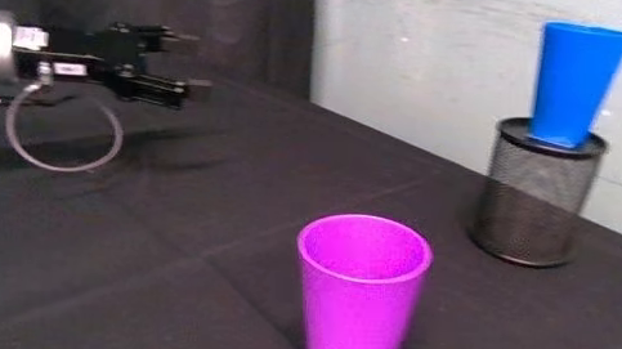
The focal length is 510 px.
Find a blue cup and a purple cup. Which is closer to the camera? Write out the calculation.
Blue cup: pixel (580, 63), depth ≈ 35.6 cm
Purple cup: pixel (365, 263), depth ≈ 28.5 cm
Depths: 28.5 < 35.6
Closer: purple cup
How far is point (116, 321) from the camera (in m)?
0.303
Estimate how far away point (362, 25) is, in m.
1.034
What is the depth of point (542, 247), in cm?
39.5
